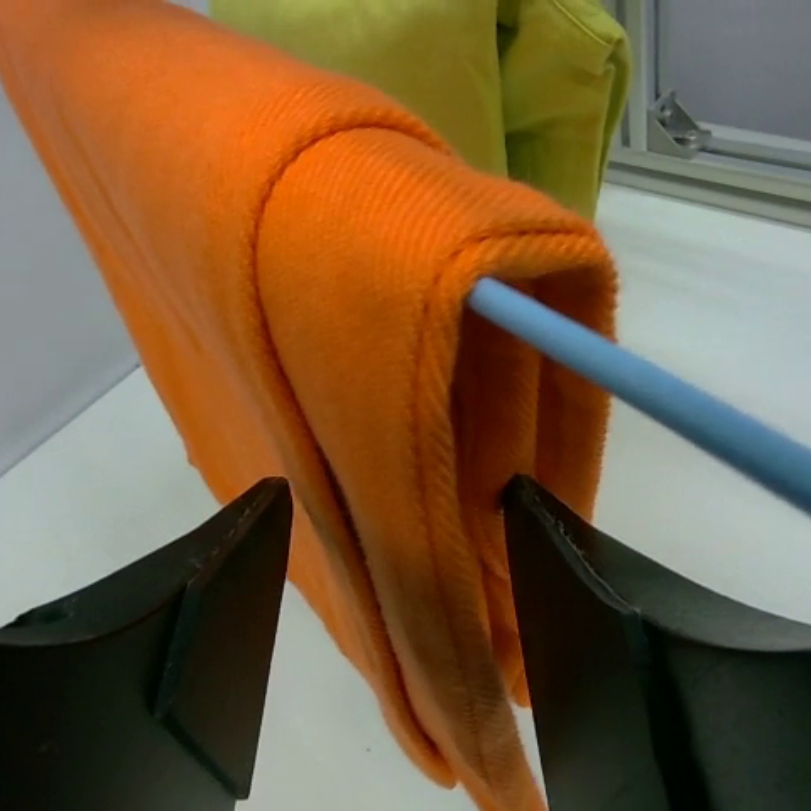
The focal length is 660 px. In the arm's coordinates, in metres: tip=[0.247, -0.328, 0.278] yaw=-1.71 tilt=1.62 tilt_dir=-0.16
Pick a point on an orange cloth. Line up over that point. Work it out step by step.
Orange cloth: pixel (340, 235)
Where the gripper would land: (396, 491)
Gap right in the picture ≈ 0.011 m (measured parallel to the ground, though from here the point appears left of the landing spot)
Gap up in the picture ≈ 0.003 m
Picture right, in the arm's axes = (cos(yaw), sin(yaw)) = (cos(-1.71), sin(-1.71)) = (-0.139, -0.990)
Picture up, in the arm's axes = (-sin(yaw), cos(yaw)) = (0.990, -0.139)
Move = gap right × picture right + gap up × picture up = 0.011 × (-0.139, -0.990) + 0.003 × (0.990, -0.139) = (0.001, -0.011) m
Goal = tip + move = (0.247, -0.328) + (0.001, -0.011) = (0.248, -0.339) m
Length of the move = √(0.001² + (-0.011)²) = 0.011 m
Lined up before moving (within 0.02 m)? 0.011 < 0.02, so yes
